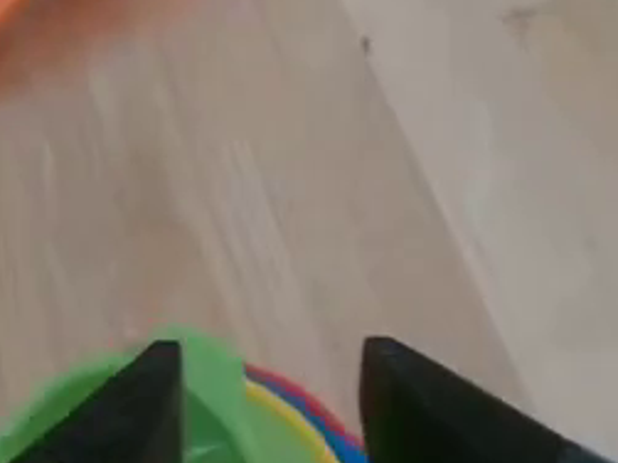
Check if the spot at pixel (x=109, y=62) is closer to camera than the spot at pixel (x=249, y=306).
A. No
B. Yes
A

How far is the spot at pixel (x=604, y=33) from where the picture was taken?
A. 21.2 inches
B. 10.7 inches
B

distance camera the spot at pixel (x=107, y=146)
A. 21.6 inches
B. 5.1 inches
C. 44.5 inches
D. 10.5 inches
D

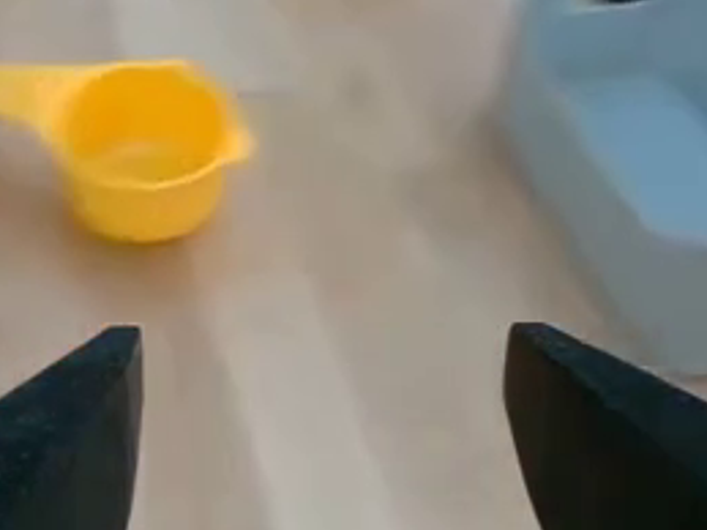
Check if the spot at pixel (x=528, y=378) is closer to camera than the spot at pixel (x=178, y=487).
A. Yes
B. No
A

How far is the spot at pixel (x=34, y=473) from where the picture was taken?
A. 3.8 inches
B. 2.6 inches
B

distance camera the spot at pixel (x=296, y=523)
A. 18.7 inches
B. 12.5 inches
B

